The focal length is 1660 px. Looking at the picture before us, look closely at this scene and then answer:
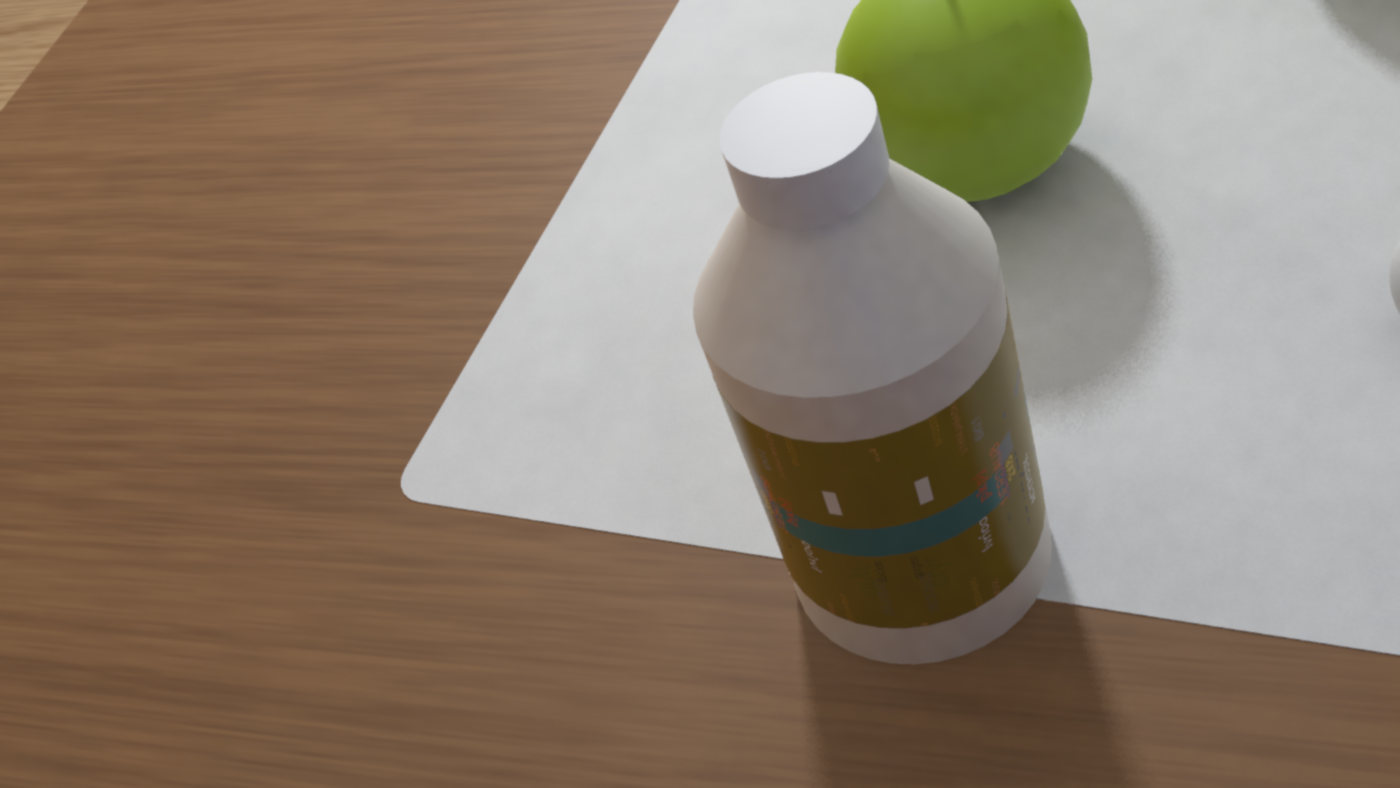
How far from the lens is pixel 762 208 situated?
0.309 metres

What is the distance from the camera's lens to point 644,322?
1.600ft

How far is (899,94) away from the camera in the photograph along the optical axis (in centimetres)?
44.4

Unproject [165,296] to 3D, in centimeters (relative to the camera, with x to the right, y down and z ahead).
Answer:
(-18.0, -3.3, 56.0)

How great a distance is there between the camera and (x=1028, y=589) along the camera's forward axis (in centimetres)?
38.3

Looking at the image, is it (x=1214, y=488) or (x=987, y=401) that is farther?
(x=1214, y=488)

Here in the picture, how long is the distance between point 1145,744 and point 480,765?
15.5cm

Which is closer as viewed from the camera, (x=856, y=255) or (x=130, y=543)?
(x=856, y=255)

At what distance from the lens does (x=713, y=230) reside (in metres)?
0.507

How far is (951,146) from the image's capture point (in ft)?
1.460

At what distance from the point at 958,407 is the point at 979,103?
0.448 ft

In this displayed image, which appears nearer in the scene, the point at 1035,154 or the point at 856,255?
the point at 856,255

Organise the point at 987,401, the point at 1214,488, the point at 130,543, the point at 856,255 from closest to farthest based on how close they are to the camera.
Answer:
the point at 856,255 < the point at 987,401 < the point at 1214,488 < the point at 130,543

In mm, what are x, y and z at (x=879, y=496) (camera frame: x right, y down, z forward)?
(37, 21, 340)

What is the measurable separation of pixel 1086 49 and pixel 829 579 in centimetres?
17.7

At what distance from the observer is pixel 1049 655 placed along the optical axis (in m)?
0.378

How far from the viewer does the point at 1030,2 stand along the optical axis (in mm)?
442

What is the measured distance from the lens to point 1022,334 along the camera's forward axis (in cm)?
44.5

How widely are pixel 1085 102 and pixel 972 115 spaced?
40 millimetres

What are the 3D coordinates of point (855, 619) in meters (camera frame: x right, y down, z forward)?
(0.035, 0.051, 0.377)

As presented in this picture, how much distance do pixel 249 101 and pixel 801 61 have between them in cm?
21.8

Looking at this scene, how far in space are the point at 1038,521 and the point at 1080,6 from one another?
222 millimetres

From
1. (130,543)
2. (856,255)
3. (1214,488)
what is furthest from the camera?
(130,543)
